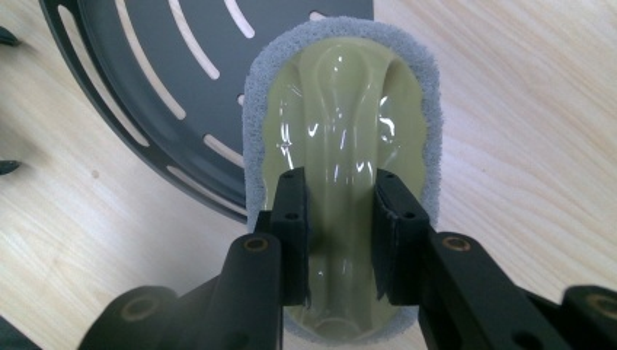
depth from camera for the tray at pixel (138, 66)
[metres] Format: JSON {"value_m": 0.242}
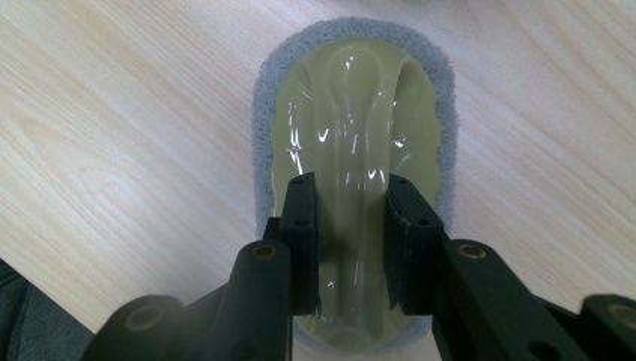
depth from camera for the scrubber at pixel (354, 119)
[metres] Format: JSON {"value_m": 0.093}
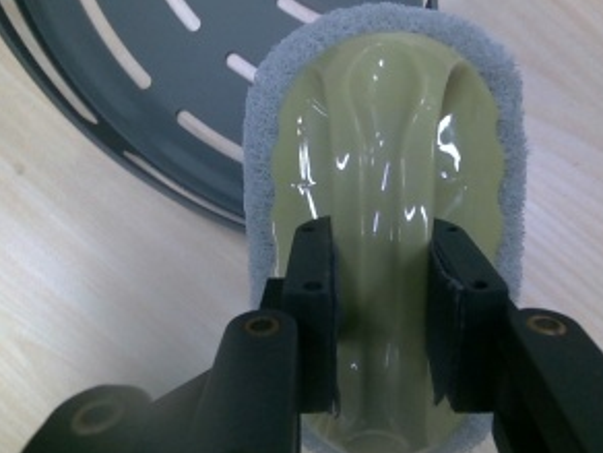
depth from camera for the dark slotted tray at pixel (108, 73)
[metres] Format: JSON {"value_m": 0.249}
